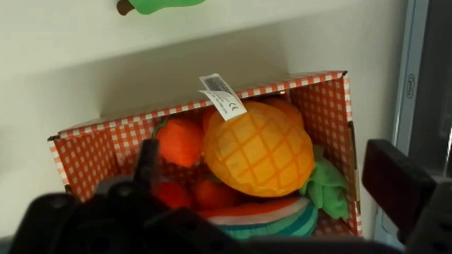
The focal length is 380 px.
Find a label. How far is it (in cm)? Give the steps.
Position in the image: (218, 92)
Edges: (203, 76), (238, 115)
Size in pixels = √((238 - 203)² + (115 - 76)²) = 52 px
Physical size ≈ 4.4 cm
Distance from the camera = focal length · physical size / size in pixels = 380 · 4.4 / 52 = 32.2 cm
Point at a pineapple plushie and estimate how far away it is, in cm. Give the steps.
Position in the image: (258, 145)
Edges: (207, 129), (311, 171)
Size in pixels = √((311 - 207)² + (171 - 129)²) = 112 px
Physical size ≈ 9.5 cm
Distance from the camera = focal length · physical size / size in pixels = 380 · 9.5 / 112 = 32.2 cm
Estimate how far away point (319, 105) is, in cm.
37.9
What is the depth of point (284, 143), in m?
0.31
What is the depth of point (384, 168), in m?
0.14
